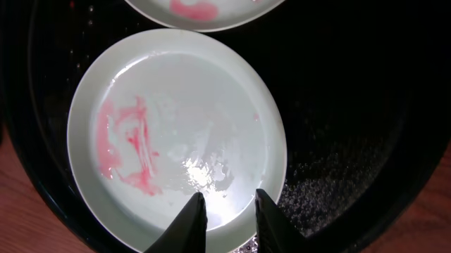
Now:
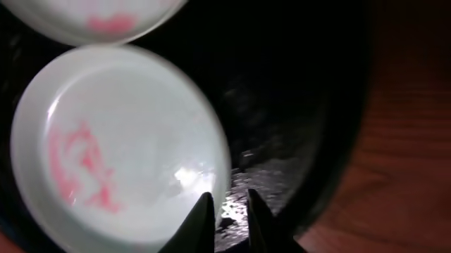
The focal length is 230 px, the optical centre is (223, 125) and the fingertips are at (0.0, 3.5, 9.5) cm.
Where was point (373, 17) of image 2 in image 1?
out of view
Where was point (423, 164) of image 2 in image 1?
out of view
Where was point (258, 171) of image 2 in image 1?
[309, 186]
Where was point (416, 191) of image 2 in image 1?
out of view
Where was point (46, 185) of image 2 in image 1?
[90, 153]
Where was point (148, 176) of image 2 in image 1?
[193, 167]
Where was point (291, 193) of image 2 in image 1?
[337, 216]
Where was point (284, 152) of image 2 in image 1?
[339, 172]
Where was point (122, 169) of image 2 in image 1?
[169, 154]
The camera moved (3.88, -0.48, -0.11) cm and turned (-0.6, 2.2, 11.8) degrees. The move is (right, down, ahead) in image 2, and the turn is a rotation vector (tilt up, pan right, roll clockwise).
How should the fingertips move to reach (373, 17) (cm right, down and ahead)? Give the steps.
In image 1: out of view, so can't triangulate
Depth by eye ≈ 14.8 cm
Right of the camera ≈ 9.8 cm
Down from the camera ≈ -7.1 cm
Offset = (right, down, depth) - fingertips = (9.8, -7.1, 14.8) - (0.0, 3.5, 9.5) = (9.8, -10.6, 5.3) cm
Would closing now pinch that exact spot? no
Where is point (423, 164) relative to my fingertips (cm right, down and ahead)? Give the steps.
In image 1: out of view, so can't triangulate
Depth by eye ≈ 15.7 cm
Right of the camera ≈ 13.9 cm
Down from the camera ≈ 2.7 cm
Offset = (right, down, depth) - fingertips = (13.9, 2.7, 15.7) - (0.0, 3.5, 9.5) = (13.9, -0.8, 6.2) cm
Would closing now pinch that exact spot? no
